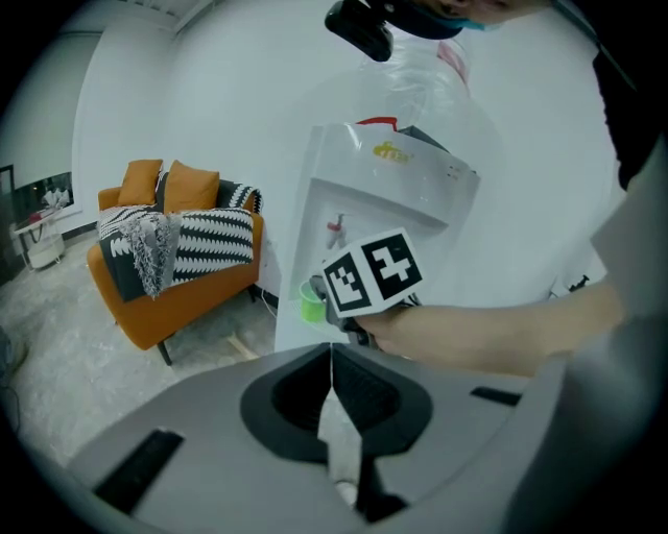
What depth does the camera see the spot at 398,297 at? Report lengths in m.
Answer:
about 0.126 meters
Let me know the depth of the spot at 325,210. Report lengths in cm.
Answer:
about 29.7 centimeters
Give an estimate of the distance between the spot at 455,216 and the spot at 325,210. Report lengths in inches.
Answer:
about 9.0 inches
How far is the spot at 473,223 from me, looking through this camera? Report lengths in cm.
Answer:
about 42.2 centimeters
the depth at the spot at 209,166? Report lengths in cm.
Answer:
about 71.0 centimeters
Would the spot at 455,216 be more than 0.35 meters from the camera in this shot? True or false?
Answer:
false
